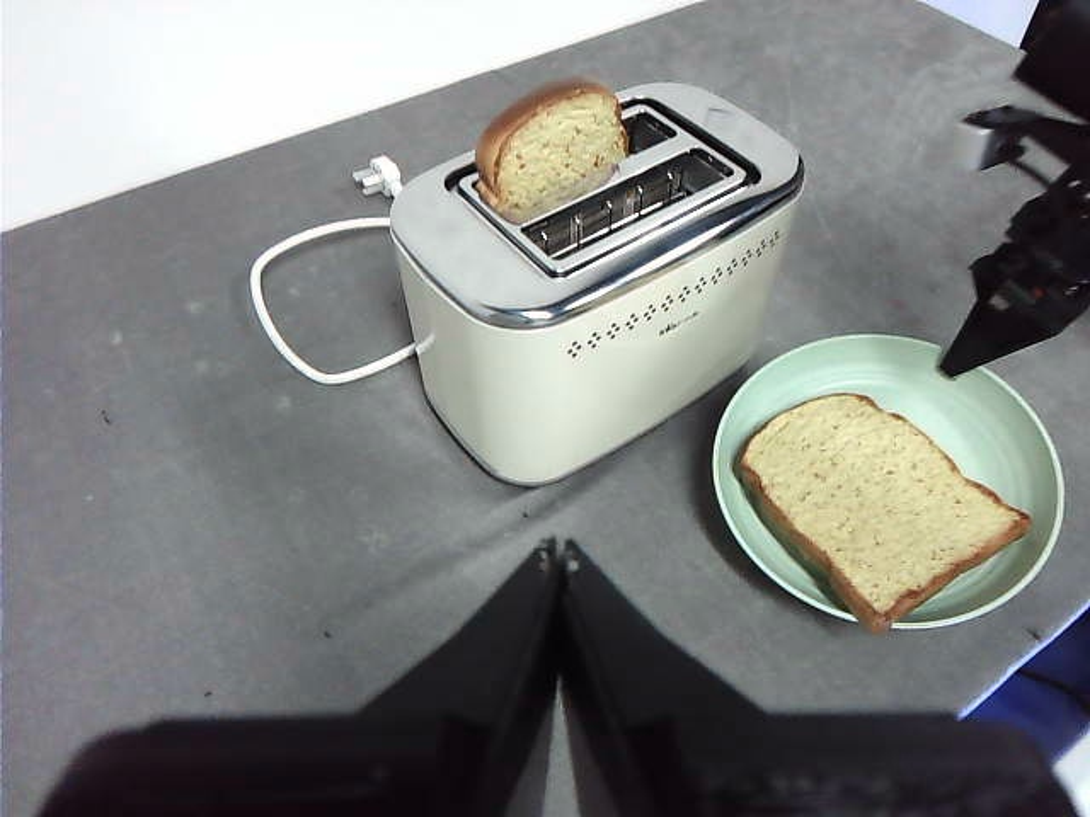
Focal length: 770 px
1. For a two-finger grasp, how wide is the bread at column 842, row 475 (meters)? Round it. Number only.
0.15
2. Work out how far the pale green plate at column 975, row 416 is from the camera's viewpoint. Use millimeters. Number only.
523
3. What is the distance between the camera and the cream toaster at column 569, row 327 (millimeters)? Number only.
414
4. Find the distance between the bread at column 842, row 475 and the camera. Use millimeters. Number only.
498
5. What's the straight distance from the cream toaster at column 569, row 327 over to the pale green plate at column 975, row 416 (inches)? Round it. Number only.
12
